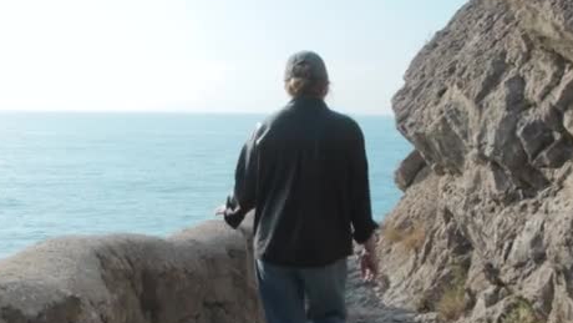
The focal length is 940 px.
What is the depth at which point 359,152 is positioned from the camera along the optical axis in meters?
5.51

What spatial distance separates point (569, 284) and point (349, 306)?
598 centimetres

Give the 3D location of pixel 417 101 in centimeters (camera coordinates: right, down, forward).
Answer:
(167, -76, 1200)

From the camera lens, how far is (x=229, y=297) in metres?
7.67

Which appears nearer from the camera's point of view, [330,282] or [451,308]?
[330,282]

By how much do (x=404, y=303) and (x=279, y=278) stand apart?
22.7 ft

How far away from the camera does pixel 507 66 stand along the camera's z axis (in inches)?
369

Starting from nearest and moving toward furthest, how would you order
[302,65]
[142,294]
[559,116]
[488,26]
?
[302,65], [142,294], [559,116], [488,26]

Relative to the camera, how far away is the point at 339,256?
216 inches

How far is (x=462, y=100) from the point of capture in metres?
9.93

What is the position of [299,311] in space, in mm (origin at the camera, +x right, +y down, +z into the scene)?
(78, 886, 5598)

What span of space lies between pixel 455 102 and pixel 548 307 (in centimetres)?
285

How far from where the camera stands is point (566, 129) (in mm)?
7978

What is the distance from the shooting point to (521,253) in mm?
8229

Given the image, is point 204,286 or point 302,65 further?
point 204,286

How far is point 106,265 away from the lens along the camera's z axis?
604 centimetres

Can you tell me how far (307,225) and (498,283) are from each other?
4602 mm

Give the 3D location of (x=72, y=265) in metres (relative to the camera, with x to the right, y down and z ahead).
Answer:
(-1.27, 0.61, 5.60)

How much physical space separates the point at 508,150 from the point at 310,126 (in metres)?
3.69

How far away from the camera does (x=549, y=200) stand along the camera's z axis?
8022mm

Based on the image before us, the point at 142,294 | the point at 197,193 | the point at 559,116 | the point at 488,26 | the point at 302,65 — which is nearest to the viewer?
the point at 302,65

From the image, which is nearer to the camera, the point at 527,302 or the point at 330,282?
the point at 330,282

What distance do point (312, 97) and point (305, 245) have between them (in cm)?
86
